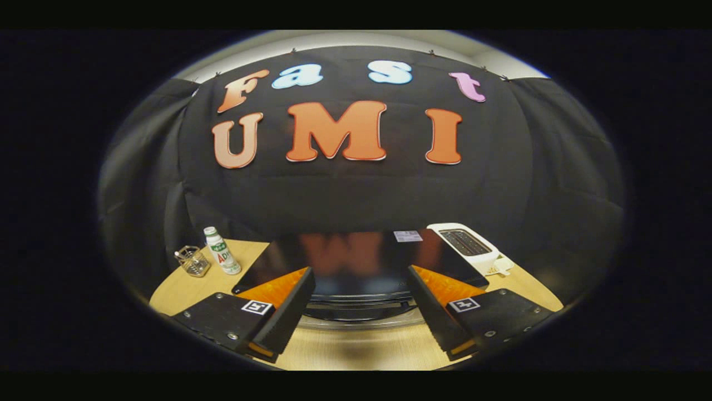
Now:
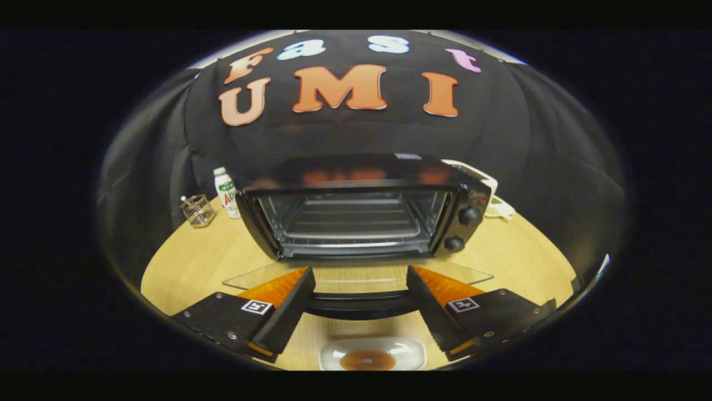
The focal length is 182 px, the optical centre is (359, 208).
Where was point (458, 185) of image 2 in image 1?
hidden
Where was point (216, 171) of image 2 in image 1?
[206, 231]
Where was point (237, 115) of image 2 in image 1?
[230, 155]
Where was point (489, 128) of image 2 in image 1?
[491, 172]
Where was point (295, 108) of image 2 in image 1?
[288, 156]
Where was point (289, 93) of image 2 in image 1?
[282, 137]
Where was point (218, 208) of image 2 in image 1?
[212, 260]
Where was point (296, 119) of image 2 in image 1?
[291, 169]
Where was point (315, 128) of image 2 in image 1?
[311, 181]
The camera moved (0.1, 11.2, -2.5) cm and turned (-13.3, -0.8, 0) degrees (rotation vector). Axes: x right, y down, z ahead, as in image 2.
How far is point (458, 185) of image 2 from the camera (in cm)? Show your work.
In image 1: hidden, so can't triangulate
Depth by eye: about 23.5 cm
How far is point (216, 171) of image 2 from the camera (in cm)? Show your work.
In image 1: (206, 231)
Lens distortion: too large to triangulate
Depth by eye: about 43.8 cm
